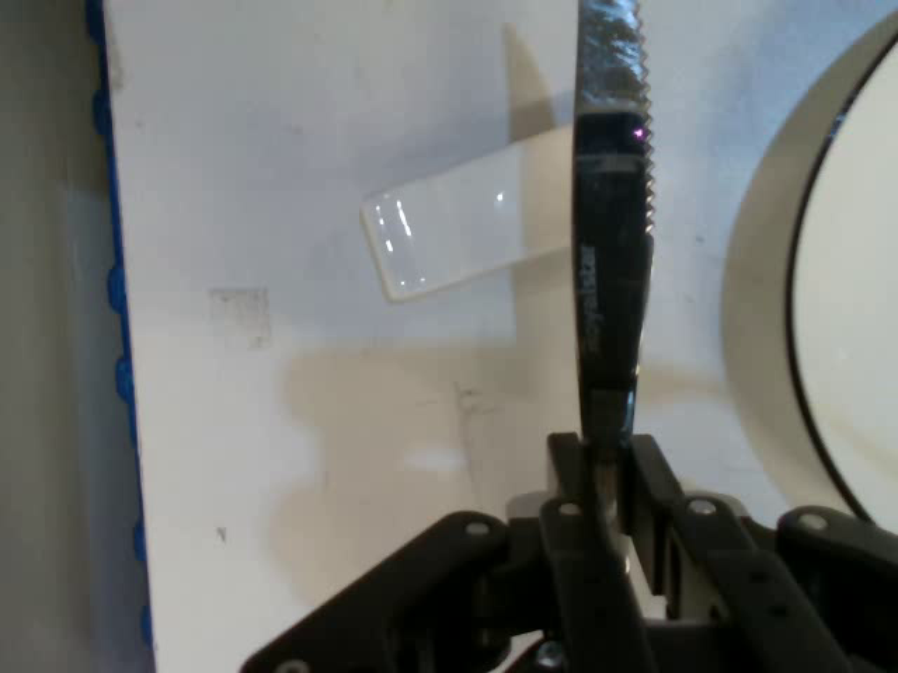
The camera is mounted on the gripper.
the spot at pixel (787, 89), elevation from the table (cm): 0.0
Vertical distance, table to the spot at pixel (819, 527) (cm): 11.1
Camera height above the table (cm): 24.9
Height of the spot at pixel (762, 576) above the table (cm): 13.7
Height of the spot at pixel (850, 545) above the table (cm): 11.6
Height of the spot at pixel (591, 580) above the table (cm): 14.0
